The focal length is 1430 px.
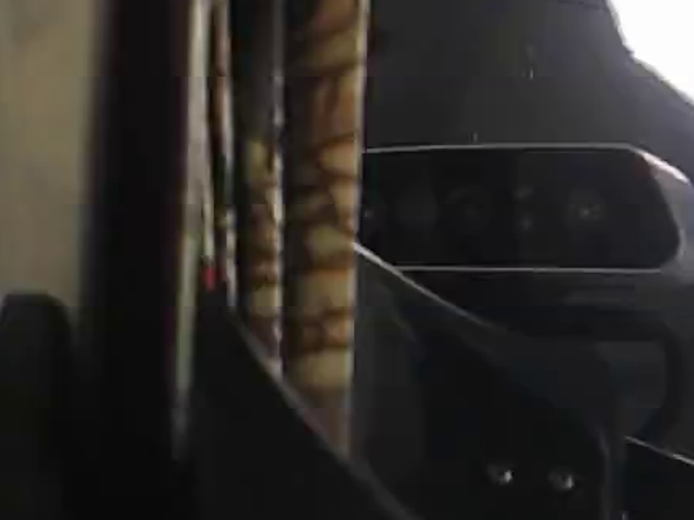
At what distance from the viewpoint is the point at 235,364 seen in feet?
0.346

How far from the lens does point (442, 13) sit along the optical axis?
3.542m

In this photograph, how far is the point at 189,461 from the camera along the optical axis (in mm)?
91

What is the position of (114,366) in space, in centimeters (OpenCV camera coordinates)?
(-1.7, 0.8, 10.4)

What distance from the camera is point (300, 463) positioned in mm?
91

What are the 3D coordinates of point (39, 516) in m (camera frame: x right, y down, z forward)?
(-0.018, 0.015, 0.083)

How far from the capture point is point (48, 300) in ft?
0.369

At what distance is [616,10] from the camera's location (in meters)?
3.093

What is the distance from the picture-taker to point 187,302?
0.358ft

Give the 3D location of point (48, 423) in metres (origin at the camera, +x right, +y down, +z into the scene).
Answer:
(-0.019, 0.011, 0.094)

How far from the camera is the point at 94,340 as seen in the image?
0.345 ft

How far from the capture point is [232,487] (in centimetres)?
8.8
